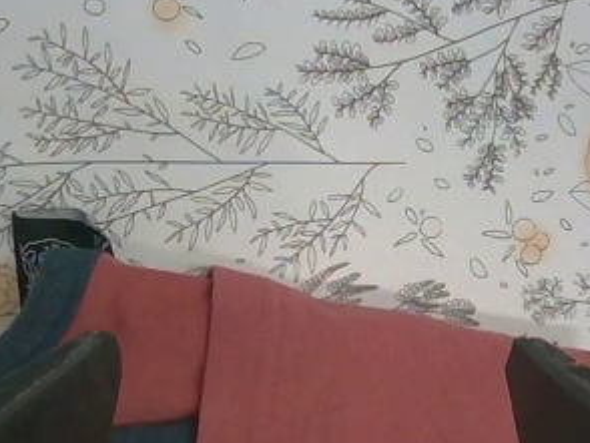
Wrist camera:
[request] For this image, determine the depth of the point at (55, 5). I need it in centimetres. Number only.
[reply] 25.1
[request] distance camera the point at (257, 33)
I need it in centimetres. Number only.
[reply] 26.4
[request] camera to the point at (442, 39) distance pls
I need it in centimetres. Number only.
[reply] 27.8
[request] How far back from the lens is the point at (173, 369) in centimetres? Number only.
[reply] 24.0
